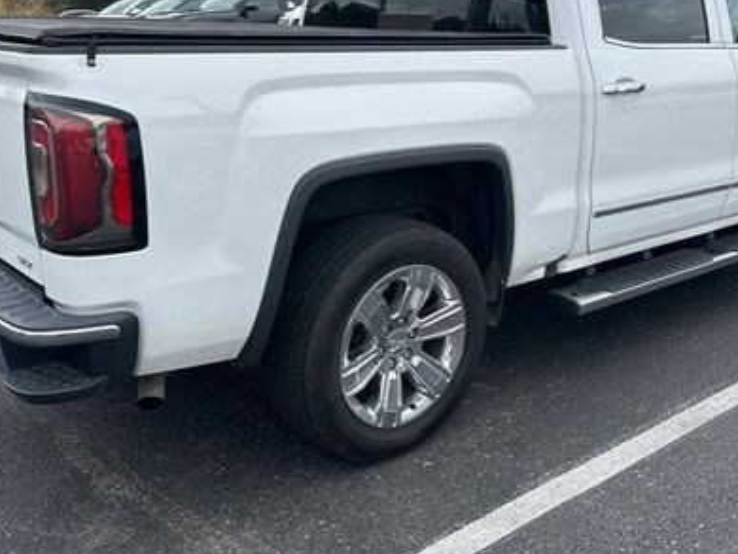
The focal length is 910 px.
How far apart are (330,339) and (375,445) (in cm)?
49

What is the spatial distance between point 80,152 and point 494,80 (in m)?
1.51

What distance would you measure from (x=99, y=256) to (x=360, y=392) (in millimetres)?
1140

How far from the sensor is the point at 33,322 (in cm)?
255

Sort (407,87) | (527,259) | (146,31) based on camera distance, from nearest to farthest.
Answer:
(146,31) < (407,87) < (527,259)

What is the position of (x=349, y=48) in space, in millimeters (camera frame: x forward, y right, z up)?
(2855, -63, 727)

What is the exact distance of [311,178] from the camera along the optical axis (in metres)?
2.79

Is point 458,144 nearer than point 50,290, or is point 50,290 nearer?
point 50,290

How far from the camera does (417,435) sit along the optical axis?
340 cm

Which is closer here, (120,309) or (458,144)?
(120,309)

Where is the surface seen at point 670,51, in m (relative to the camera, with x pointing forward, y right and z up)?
(3.89, 1.31, 0.98)

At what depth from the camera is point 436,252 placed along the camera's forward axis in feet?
10.5

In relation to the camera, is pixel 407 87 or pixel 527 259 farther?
pixel 527 259

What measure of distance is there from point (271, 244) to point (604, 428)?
5.29 ft

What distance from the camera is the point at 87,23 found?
2.64m

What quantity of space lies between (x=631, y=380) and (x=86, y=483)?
227 centimetres

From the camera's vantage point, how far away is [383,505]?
10.2 ft

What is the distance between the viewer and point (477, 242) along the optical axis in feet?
12.0

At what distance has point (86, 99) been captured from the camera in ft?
7.85

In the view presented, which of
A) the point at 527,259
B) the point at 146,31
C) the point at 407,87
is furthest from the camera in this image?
the point at 527,259

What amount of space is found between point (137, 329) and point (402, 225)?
3.34 feet

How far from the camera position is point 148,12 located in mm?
19575

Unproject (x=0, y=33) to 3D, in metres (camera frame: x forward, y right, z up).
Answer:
(2.72, -1.11, 0.74)
